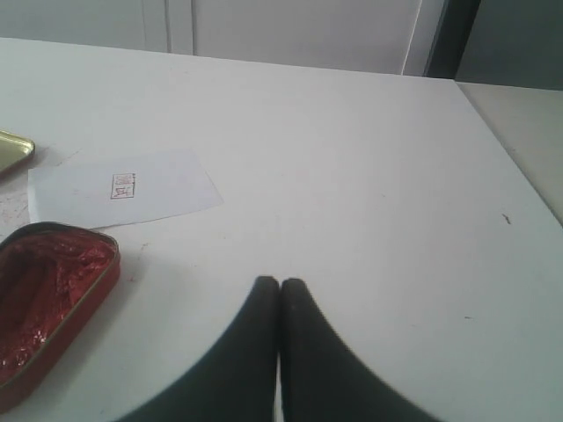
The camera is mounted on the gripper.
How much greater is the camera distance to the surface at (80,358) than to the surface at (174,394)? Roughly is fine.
203 mm.

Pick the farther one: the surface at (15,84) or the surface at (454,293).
The surface at (15,84).

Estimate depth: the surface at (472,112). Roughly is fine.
588 mm.

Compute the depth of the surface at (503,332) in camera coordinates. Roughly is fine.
304 mm.

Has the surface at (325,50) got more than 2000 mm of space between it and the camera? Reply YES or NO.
NO.

